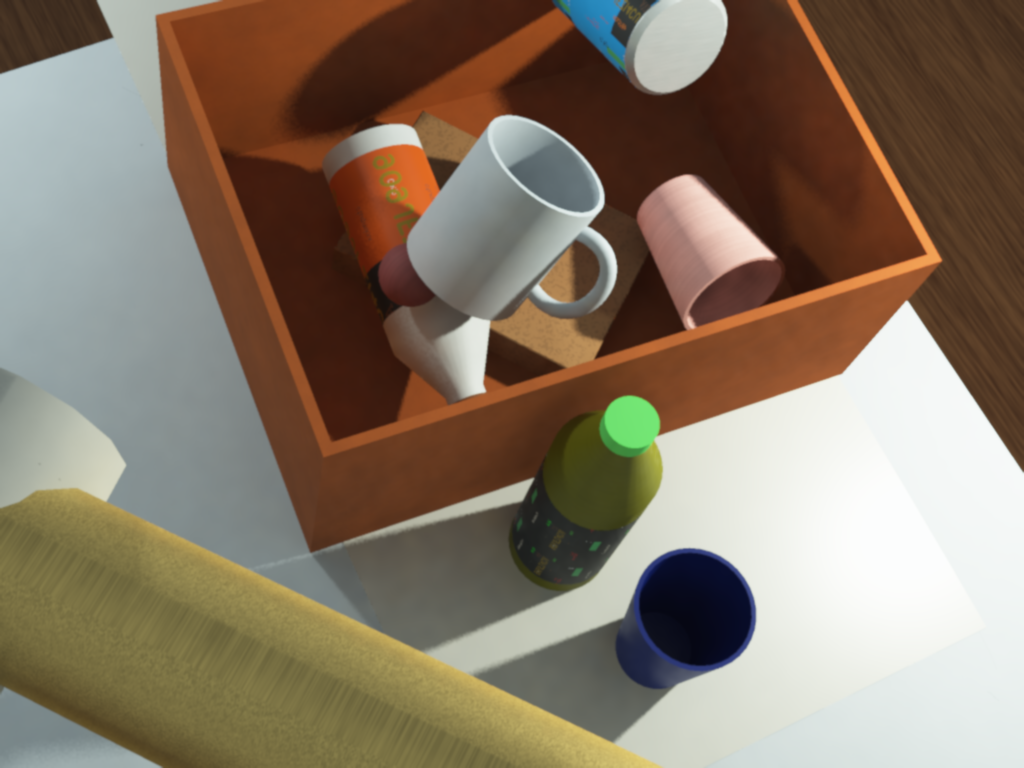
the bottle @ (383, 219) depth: 0.964 metres.
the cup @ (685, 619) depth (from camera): 0.970 metres.
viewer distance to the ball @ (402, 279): 0.915 metres.
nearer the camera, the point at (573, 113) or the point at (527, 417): The point at (527, 417).
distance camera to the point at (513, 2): 1.030 metres.
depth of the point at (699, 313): 1.032 metres.
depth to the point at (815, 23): 2.113 metres.
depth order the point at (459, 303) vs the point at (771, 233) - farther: The point at (771, 233).
